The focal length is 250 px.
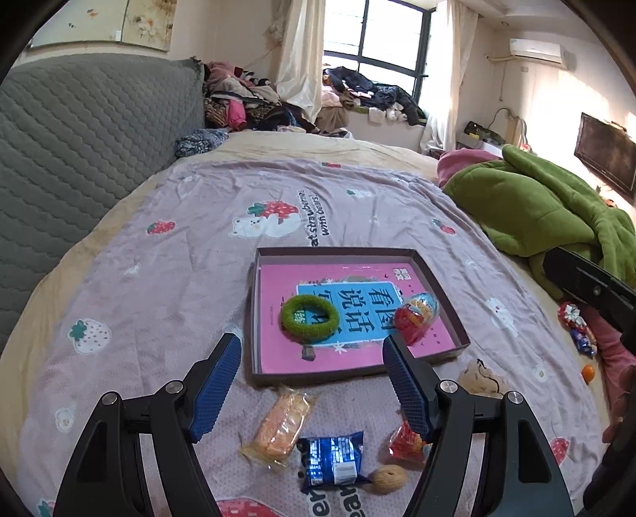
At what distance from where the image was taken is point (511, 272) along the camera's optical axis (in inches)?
18.26

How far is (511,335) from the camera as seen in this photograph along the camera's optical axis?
335 millimetres

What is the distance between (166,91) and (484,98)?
339.7 centimetres

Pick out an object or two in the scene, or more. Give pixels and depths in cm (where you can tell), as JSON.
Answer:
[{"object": "grey quilted headboard", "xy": [78, 150]}, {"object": "walnut", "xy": [388, 474], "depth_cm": 16.8}, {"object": "blue packet", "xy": [332, 457], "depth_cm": 18.9}, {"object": "green blanket", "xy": [549, 214]}, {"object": "shallow brown box", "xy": [254, 302], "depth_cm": 33.3}, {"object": "orange snack pack", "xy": [279, 425], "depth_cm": 21.0}]

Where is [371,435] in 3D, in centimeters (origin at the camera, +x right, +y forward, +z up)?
(6.2, 22.2, -17.9)

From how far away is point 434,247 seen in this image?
0.524 metres

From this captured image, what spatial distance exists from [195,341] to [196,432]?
25.4 centimetres

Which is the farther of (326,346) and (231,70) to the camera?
(231,70)

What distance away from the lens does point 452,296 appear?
0.411m

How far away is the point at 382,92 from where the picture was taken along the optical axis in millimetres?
2222

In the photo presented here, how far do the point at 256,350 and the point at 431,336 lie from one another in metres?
0.256

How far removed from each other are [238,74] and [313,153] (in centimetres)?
128.7

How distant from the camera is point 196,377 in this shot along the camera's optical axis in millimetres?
78

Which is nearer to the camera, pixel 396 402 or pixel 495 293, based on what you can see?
pixel 396 402

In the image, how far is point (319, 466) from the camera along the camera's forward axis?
18.1 cm

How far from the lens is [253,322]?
0.303 meters

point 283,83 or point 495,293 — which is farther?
point 283,83

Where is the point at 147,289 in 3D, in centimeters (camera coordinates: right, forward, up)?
(-27.3, 33.4, -2.7)
